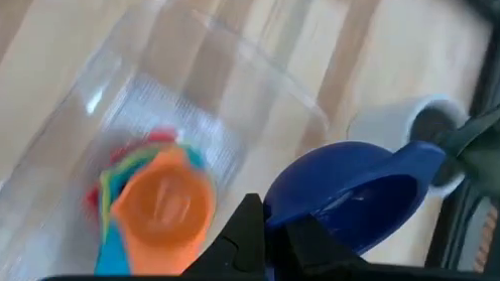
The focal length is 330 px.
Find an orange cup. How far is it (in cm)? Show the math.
Location: (163, 207)
Edges: (127, 254), (206, 176)
Size in pixels = √((206 - 127)² + (254 - 176)²) = 111 px
Actual size ≈ 7.0 cm
Depth = focal length × actual size / size in pixels = 330 × 7.0 / 111 = 20.8 cm
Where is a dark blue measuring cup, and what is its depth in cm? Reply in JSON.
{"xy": [354, 172], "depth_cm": 9.2}
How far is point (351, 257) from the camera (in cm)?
6.5
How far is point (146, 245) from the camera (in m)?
0.203
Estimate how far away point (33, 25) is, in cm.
25.0
